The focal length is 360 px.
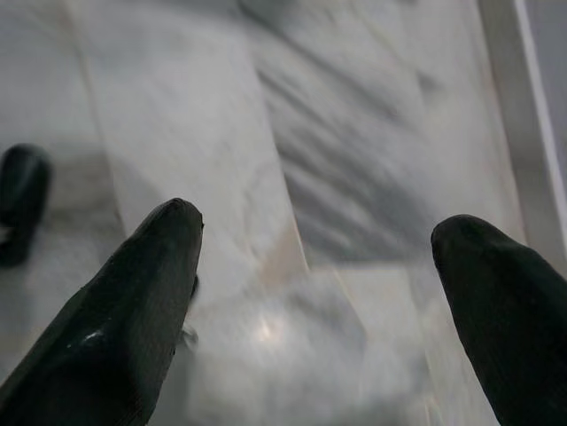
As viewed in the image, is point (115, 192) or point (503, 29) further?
point (503, 29)

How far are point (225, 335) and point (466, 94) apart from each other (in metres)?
0.694

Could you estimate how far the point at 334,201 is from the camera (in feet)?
2.249

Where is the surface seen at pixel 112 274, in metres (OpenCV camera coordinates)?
(-0.031, 0.011, 0.064)

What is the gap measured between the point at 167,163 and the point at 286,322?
0.352 metres

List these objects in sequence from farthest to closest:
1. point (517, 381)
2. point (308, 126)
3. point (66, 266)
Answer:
point (308, 126), point (66, 266), point (517, 381)

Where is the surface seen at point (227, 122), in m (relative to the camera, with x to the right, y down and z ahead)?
(-0.102, -0.157, 0.641)

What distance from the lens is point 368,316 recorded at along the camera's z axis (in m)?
0.696

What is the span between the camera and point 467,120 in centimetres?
77.2

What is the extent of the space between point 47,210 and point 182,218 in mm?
600

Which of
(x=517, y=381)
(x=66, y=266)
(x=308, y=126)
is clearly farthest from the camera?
(x=308, y=126)

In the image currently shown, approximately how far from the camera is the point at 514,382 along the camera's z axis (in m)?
0.067

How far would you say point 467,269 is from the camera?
0.082 m

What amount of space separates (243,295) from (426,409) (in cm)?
45.1

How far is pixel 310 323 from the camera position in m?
0.668

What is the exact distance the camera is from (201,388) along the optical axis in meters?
0.620

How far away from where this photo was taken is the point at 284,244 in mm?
660

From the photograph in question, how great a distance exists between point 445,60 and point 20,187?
0.825 meters

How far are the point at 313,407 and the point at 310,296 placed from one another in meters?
0.207

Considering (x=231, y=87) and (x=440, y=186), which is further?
(x=440, y=186)

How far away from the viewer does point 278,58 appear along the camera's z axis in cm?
66.7

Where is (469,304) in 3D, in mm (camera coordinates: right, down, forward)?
(42, 21, 81)

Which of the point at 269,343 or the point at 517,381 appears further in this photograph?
the point at 269,343
